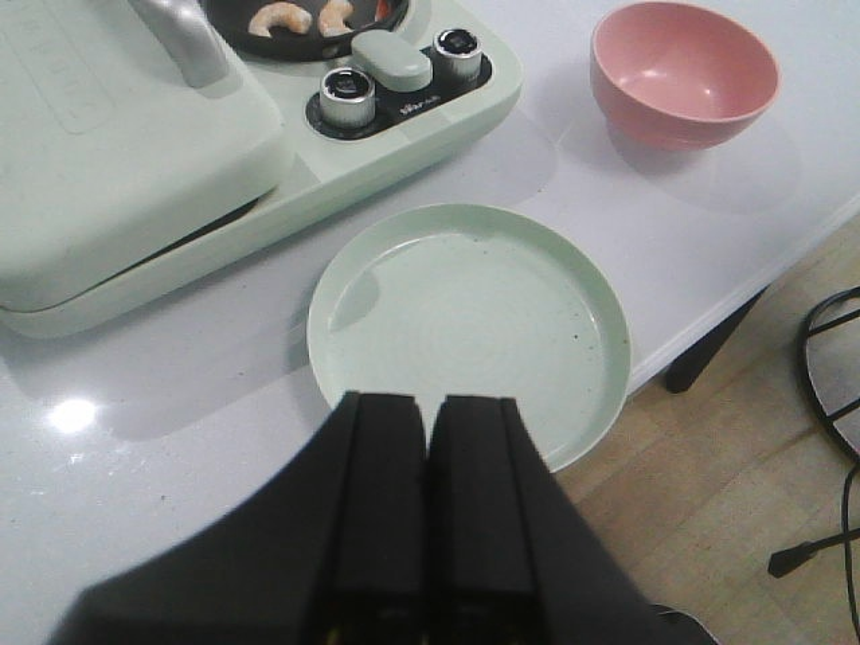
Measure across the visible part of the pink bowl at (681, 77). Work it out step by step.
Actual span ≈ 13.6 cm
Edge pixels: (591, 75), (778, 75)
Span in the image = 778 - 591 = 187 px
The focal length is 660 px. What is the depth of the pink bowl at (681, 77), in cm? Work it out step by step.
Depth = focal length · actual span / span in the image = 660 · 13.6 / 187 = 48.0 cm
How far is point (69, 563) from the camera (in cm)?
31.4
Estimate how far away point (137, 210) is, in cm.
31.2
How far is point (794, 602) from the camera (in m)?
1.090
